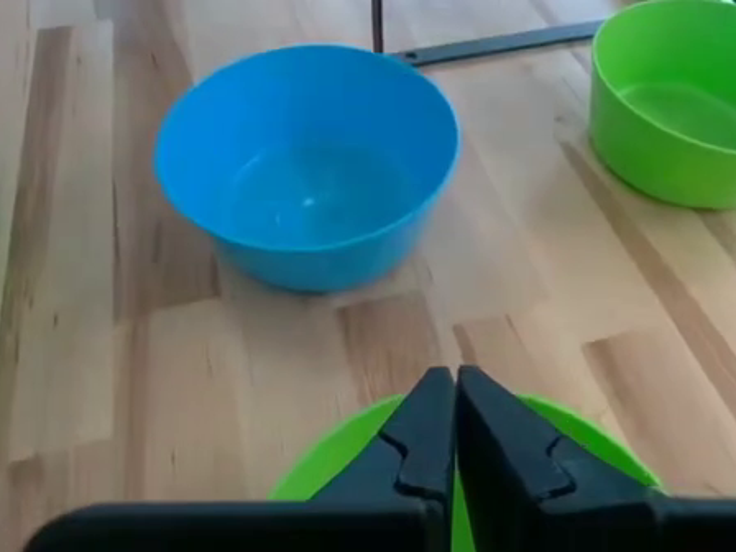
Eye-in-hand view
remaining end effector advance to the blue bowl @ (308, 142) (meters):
0.182
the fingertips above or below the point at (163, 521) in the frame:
above
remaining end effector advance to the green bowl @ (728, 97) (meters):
0.216
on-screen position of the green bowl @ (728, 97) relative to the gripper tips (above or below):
above
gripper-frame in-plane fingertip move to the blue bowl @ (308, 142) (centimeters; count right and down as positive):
(-6.1, -3.5)
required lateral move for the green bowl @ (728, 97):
right
